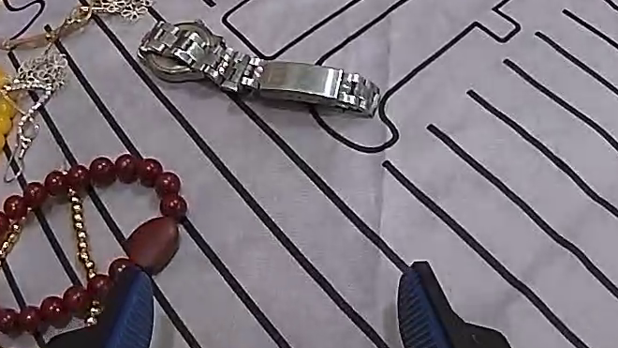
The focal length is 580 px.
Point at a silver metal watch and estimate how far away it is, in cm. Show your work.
Pixel: (175, 51)
Endpoints: (141, 42), (380, 93)
Size in the image = √((380 - 141)² + (93 - 42)²) = 244 px
Physical size ≈ 8.4 cm
Distance = focal length × physical size / size in the image = 580 × 8.4 / 244 = 20.0 cm
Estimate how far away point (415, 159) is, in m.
0.166
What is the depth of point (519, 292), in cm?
13.9
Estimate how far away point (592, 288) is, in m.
0.135
